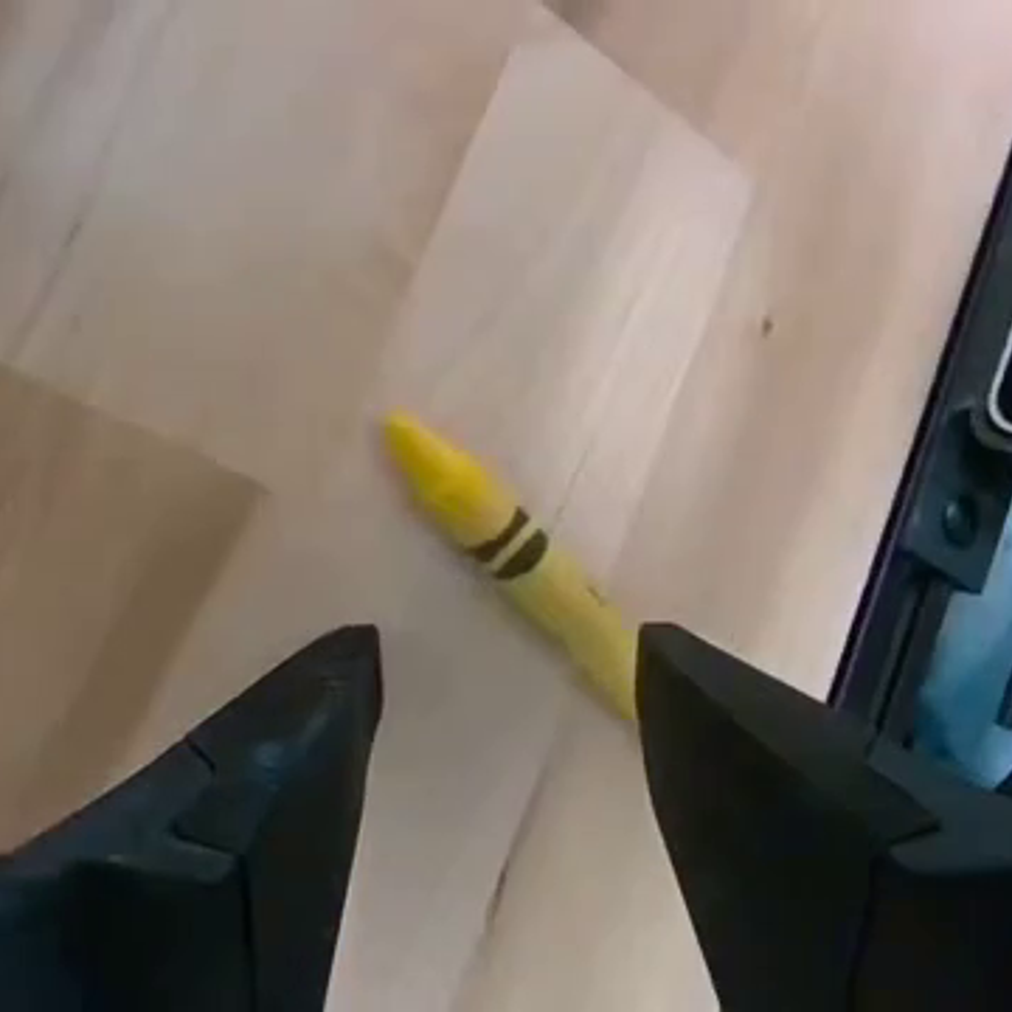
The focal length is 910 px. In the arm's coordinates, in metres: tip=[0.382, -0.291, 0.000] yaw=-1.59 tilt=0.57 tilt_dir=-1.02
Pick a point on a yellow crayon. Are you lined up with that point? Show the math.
Yellow crayon: at (498, 535)
Going straight down, the gripper lands at: (471, 658)
Error right in the image ≈ 0.001 m
Error up in the image ≈ 0.016 m
Image right, in the arm's axes = (cos(yaw), sin(yaw)) = (cos(-1.59), sin(-1.59)) = (-0.019, -1.000)
Image up, in the arm's axes = (-sin(yaw), cos(yaw)) = (1.000, -0.019)
Move = error right × image right + error up × image up = 0.001 × (-0.019, -1.000) + 0.016 × (1.000, -0.019) = (0.016, -0.001) m
Goal = tip + move = (0.382, -0.291) + (0.016, -0.001) = (0.398, -0.292) m
Length of the move = √(0.016² + (-0.001)²) = 0.016 m
Lined up (within 0.02 m)? 0.016 < 0.02, so yes
